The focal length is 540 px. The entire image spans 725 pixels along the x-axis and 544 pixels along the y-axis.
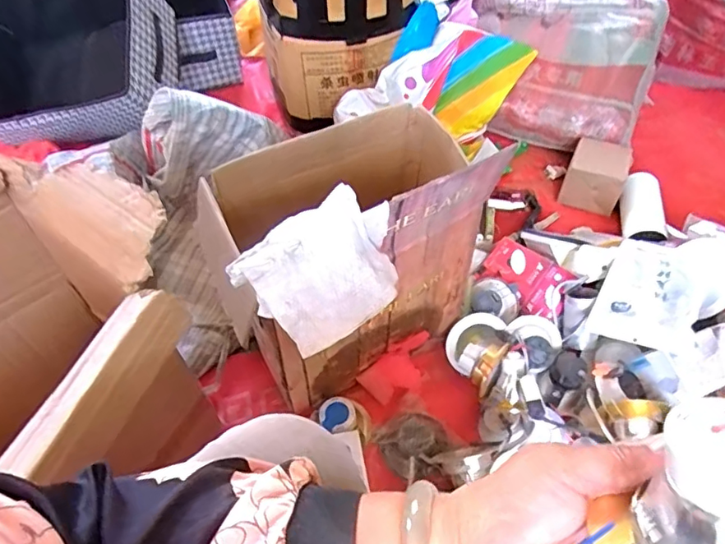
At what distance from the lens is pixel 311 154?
0.79m

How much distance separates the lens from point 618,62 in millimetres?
1180

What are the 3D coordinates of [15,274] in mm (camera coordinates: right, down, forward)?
(-440, 4, 689)

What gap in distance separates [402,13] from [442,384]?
30.05 inches

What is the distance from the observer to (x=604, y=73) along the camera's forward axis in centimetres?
117.1

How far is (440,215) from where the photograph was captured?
620 mm

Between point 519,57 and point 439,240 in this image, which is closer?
point 439,240

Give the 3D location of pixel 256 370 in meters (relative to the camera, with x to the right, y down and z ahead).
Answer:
(-0.182, 0.169, 0.935)

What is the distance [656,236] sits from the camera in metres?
1.04

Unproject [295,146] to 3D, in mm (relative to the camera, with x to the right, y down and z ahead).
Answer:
(-93, -175, 757)

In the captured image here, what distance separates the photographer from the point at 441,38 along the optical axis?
1.20m

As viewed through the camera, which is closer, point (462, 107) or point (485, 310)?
point (485, 310)

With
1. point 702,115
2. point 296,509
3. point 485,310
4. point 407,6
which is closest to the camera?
point 296,509

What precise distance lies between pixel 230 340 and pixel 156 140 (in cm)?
40.2

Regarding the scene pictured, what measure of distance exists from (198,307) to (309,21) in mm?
604

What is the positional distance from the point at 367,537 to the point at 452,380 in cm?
66.9

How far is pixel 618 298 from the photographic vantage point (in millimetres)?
866

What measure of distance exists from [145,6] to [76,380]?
915 mm

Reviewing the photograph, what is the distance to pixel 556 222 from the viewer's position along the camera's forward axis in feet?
3.66

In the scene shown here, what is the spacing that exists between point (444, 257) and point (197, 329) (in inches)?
18.56

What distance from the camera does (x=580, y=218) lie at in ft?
3.72

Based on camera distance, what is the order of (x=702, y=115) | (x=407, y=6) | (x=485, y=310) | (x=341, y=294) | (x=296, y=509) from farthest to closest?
1. (x=702, y=115)
2. (x=407, y=6)
3. (x=485, y=310)
4. (x=341, y=294)
5. (x=296, y=509)

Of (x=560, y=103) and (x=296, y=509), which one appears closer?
(x=296, y=509)
